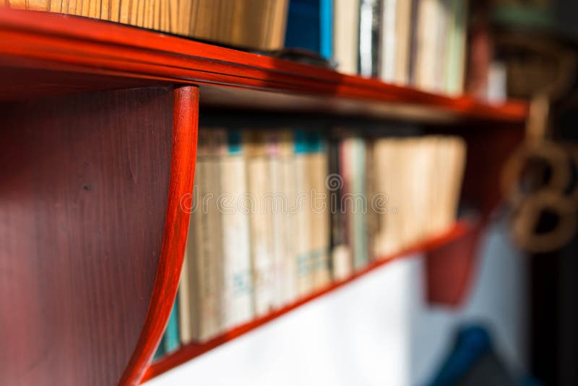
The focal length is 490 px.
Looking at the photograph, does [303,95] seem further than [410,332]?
No

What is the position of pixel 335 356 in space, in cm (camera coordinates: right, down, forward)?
(11, 40, 120)

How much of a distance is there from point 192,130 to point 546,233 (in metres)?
1.92

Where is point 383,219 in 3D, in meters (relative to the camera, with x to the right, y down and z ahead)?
(0.18, 0.05, 0.94)

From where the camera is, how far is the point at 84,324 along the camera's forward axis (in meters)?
0.48

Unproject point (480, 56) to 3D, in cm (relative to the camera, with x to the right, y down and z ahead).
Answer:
(46, -32, 117)

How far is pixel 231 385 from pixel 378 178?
18.6 inches

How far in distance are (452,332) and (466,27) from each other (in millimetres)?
1106

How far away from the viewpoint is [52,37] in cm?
31

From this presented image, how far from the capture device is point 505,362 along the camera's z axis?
6.29ft

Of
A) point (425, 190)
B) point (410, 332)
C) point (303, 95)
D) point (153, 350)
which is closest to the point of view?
point (153, 350)

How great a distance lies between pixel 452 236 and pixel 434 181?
153mm

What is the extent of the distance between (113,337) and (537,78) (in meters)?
1.36

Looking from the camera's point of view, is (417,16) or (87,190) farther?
(417,16)

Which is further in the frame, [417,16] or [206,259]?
[417,16]

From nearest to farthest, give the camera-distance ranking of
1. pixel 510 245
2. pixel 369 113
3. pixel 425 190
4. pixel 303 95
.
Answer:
pixel 303 95, pixel 369 113, pixel 425 190, pixel 510 245

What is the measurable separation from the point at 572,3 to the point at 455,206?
114cm

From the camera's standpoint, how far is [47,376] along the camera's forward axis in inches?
20.0

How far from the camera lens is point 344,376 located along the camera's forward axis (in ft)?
4.03

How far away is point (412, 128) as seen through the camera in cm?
119

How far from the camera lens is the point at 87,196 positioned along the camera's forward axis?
1.53 ft

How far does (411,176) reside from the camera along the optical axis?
1017mm

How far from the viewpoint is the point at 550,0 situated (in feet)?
4.48
